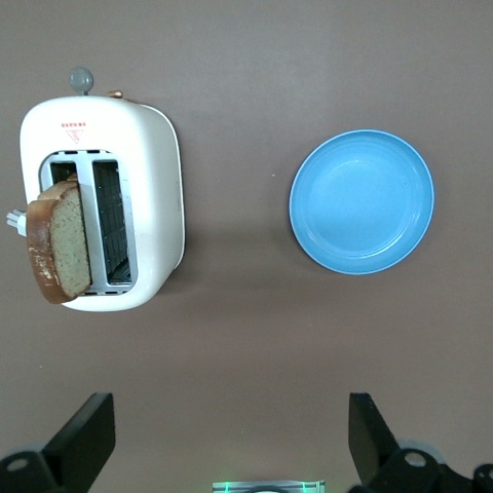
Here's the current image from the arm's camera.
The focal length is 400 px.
Q: After exchanging the two side halves of this picture, would the right half contain the white toaster seen at x=147, y=205?
A: yes
Q: If the browned bread slice seen at x=60, y=240 tows the white toaster seen at x=147, y=205 behind it, which way is the pair heading in the image, left or right?
A: left
